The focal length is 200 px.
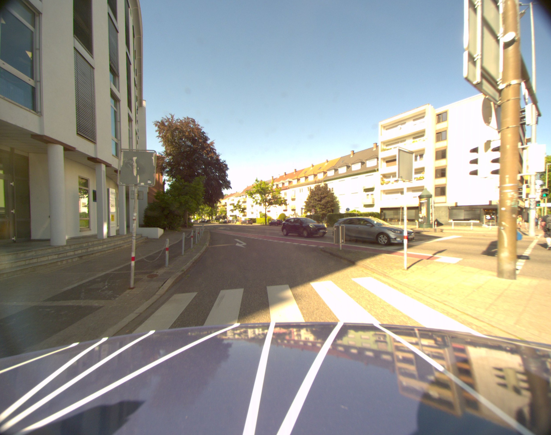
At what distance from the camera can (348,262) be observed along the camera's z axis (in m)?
6.58

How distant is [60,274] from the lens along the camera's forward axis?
5.66m

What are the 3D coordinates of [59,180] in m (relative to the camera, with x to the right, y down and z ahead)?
(-7.42, -1.27, 6.83)

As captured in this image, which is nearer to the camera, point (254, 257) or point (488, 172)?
point (488, 172)

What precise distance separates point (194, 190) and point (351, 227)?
17528 mm

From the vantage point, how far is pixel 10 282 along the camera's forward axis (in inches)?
189

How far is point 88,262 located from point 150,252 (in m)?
2.61

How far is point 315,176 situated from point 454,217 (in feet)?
93.4

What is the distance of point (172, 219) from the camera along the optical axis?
75.8 ft

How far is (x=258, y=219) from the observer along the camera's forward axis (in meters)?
58.0

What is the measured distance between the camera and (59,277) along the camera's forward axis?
5.47m

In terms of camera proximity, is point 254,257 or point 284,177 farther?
point 284,177

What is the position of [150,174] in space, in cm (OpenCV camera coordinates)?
(-277, -94, 442)

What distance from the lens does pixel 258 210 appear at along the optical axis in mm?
73560

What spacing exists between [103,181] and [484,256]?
53.1ft

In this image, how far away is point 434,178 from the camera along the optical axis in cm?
3139

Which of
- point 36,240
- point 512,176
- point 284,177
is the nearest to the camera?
point 512,176

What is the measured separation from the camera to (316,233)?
46.9ft

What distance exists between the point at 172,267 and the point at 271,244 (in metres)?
6.65

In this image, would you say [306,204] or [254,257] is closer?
[254,257]

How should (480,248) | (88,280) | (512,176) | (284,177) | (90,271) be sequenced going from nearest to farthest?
(512,176) < (88,280) < (90,271) < (480,248) < (284,177)

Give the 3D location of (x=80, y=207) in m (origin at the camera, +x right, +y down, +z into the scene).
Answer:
(-9.88, -0.50, 10.06)

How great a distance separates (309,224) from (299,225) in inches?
29.1
